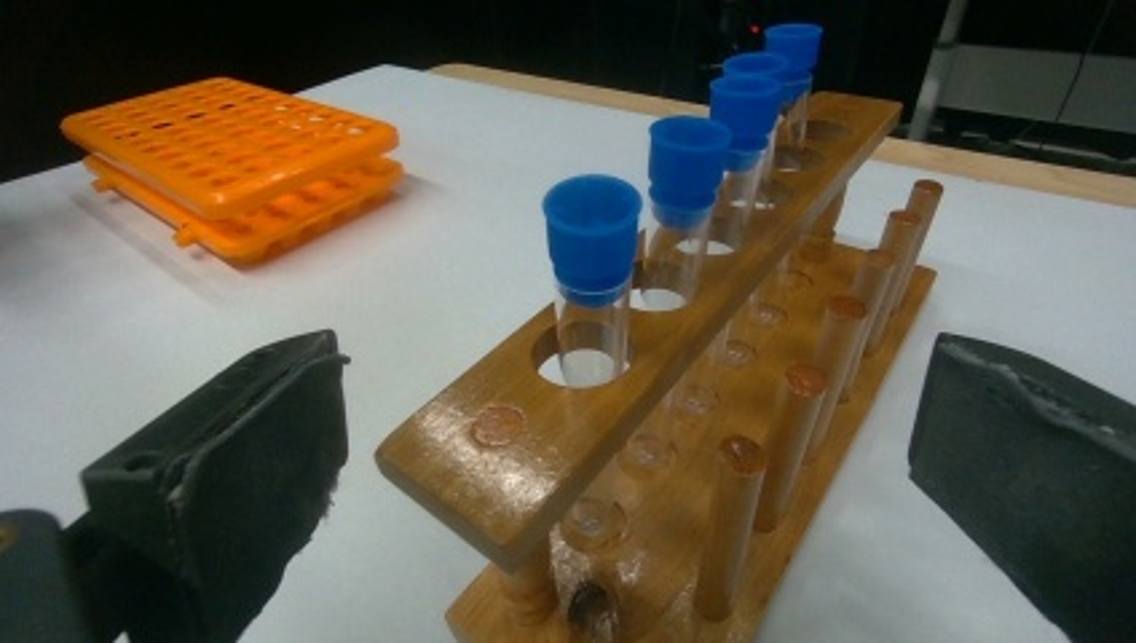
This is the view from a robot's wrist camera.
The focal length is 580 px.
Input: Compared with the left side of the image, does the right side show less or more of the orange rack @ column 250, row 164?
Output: less
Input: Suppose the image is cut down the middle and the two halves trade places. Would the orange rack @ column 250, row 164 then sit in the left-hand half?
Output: no
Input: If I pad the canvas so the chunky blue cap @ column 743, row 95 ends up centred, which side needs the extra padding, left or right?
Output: right
